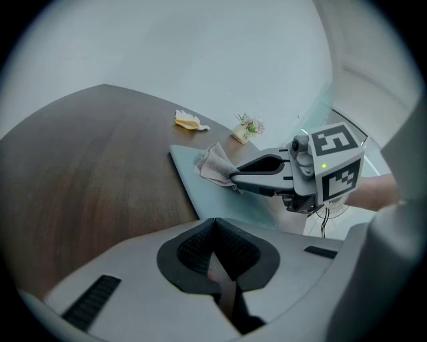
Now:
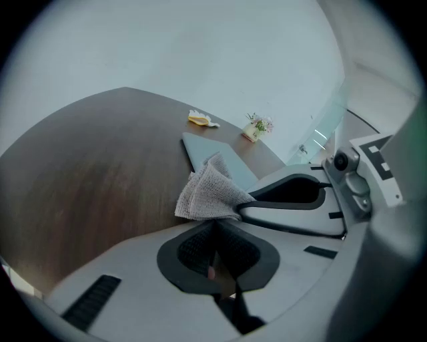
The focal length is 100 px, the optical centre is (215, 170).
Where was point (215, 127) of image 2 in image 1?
[205, 130]
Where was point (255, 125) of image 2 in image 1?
[246, 127]
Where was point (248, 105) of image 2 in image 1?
[237, 105]
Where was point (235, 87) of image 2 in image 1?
[224, 86]
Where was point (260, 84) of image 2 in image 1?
[251, 83]
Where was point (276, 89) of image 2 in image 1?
[266, 89]
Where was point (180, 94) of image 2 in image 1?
[165, 92]
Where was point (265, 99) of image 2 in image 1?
[254, 99]
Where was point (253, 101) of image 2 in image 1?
[243, 101]
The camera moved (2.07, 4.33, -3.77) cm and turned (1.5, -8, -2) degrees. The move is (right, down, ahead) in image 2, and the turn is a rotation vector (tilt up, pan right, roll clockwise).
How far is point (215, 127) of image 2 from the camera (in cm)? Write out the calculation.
Same point in image 1: (205, 130)
Lens distortion: small
With the camera's turn undone = (205, 130) rotated by (-1.5, 8, 2) degrees = (220, 133)
Disparity in y = 133 - 127 = 6 px, too small to triangulate
Depth ≈ 45.8 cm
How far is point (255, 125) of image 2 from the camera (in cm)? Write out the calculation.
Same point in image 1: (246, 127)
Lens distortion: small
With the camera's turn undone = (246, 127) rotated by (-1.5, 8, 2) degrees = (263, 129)
Disparity in x = 263 - 255 = 8 px, too small to triangulate
Depth ≈ 59.0 cm
